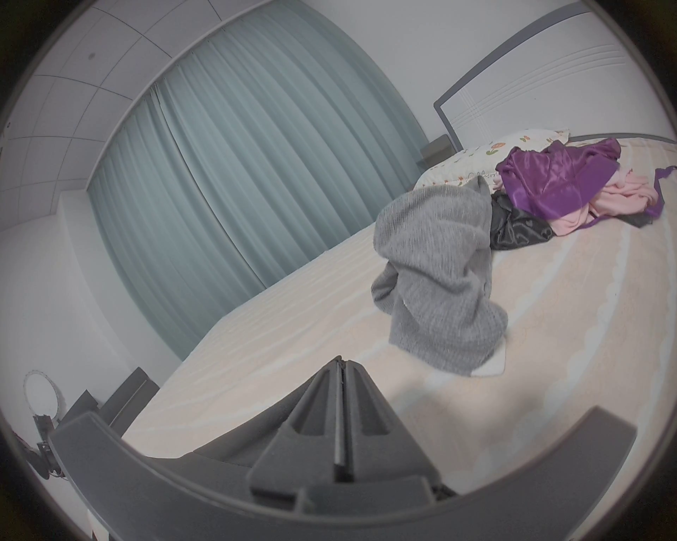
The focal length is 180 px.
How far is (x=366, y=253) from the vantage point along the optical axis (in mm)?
542

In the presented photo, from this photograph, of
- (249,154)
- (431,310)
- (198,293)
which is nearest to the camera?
(431,310)

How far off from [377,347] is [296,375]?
0.120 metres

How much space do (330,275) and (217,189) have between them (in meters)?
1.258

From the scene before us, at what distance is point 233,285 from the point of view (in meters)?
1.399

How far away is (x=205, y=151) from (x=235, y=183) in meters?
0.411

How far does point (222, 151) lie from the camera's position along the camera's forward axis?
3.559ft

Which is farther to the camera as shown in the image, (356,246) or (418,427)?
(356,246)

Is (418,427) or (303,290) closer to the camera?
(418,427)

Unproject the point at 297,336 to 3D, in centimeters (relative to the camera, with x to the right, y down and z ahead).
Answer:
(-7.6, 12.3, 32.7)

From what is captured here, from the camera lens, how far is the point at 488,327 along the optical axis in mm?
98

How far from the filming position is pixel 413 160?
1238 mm

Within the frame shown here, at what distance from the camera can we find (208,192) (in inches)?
45.95

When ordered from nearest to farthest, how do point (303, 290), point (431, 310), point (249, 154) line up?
1. point (431, 310)
2. point (303, 290)
3. point (249, 154)

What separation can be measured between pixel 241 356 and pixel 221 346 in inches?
9.55

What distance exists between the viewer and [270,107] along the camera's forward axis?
101.2cm

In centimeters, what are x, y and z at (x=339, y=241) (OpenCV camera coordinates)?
(1.2, -21.4, 133.8)

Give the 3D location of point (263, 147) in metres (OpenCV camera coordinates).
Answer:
(-0.535, -0.889, 1.106)

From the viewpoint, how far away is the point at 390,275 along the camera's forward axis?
25.5 centimetres

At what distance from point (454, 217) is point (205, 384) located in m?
0.594

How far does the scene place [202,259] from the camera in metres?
1.320

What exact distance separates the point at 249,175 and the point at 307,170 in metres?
0.432

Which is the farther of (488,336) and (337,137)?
(337,137)
